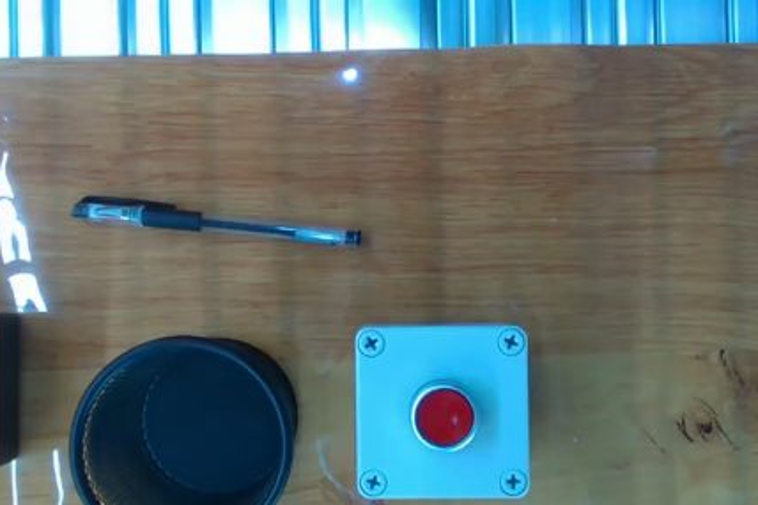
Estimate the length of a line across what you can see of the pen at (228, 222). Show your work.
Real size ≈ 14.6 cm
Opposite edges: (76, 206), (359, 236)
Size in the image = √((359 - 76)² + (236 - 206)²) = 285 px
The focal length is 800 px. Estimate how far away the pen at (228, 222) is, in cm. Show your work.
Distance from the camera = focal length × real size / size in the image = 800 × 14.6 / 285 = 41.0 cm
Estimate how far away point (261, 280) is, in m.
0.422
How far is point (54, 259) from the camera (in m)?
0.419
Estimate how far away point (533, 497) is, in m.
0.425
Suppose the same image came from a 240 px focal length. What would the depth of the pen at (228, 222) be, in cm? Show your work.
Distance from the camera = focal length × real size / size in the image = 240 × 14.6 / 285 = 12.3 cm
